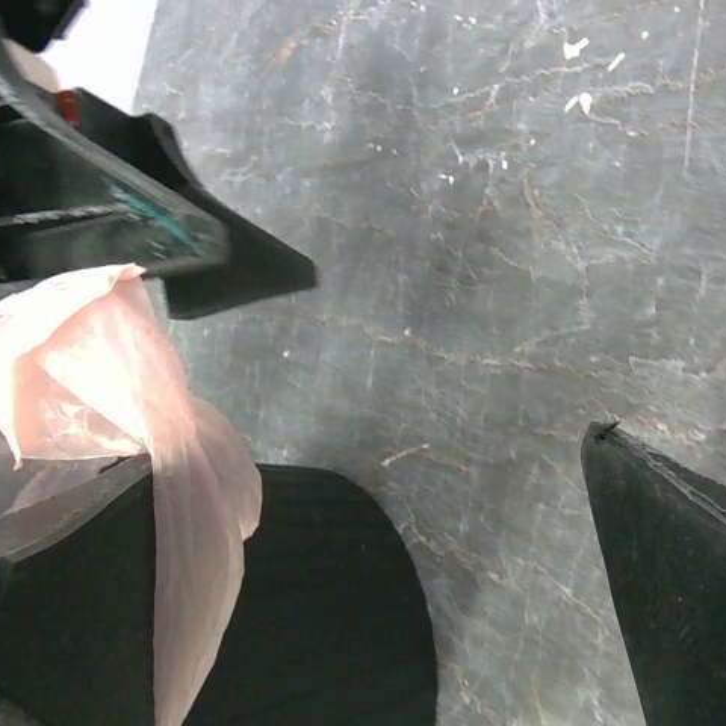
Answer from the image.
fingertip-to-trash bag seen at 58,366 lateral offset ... Left: 6 centimetres.
